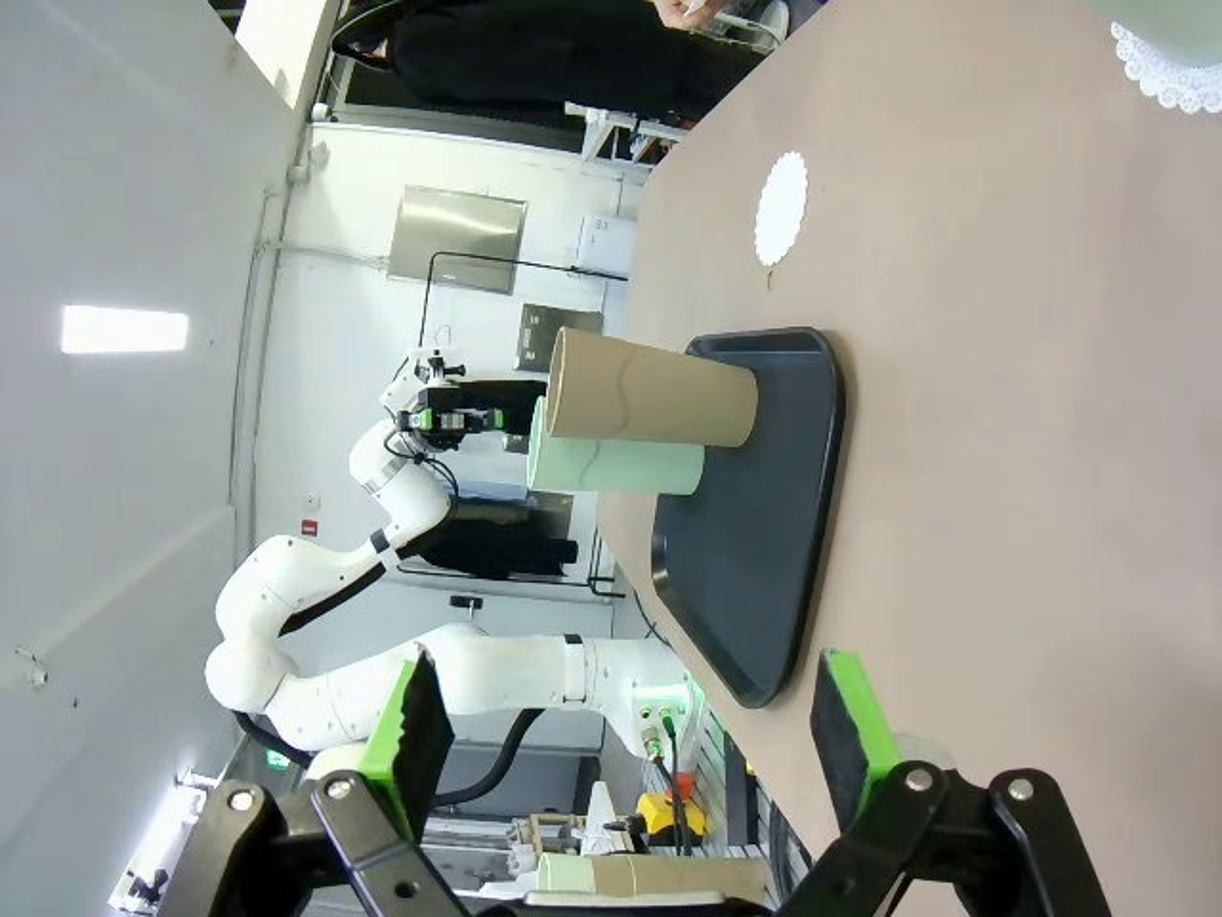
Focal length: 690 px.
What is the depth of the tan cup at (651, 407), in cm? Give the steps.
Real span ≈ 7.0 cm
Edge pixels: (649, 440), (656, 349)
Span in pixels = √((656 - 649)² + (440 - 349)²) = 91 px
Distance from the camera = focal length × real span / span in pixels = 690 × 7.0 / 91 = 53.1 cm
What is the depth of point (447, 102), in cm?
223.5
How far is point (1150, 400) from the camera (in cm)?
18.9
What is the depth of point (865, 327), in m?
0.39
